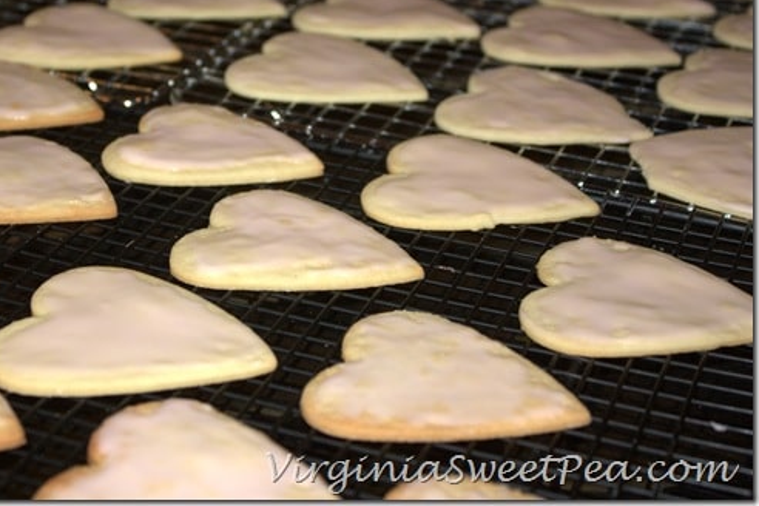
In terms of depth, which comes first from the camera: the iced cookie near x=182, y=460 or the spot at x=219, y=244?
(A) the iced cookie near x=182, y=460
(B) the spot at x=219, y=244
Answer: (A) the iced cookie near x=182, y=460
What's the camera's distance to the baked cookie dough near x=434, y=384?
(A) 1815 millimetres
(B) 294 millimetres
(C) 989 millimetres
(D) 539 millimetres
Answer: (D) 539 millimetres
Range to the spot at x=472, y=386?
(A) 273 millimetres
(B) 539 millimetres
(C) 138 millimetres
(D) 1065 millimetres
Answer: (B) 539 millimetres
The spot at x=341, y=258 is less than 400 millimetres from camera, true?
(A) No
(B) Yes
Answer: (A) No
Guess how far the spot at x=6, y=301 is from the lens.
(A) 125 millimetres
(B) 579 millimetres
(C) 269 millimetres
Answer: (B) 579 millimetres
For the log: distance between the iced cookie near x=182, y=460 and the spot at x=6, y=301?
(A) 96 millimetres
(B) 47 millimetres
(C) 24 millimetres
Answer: (A) 96 millimetres
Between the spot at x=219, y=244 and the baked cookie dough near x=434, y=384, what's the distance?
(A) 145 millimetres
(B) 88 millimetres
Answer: (B) 88 millimetres
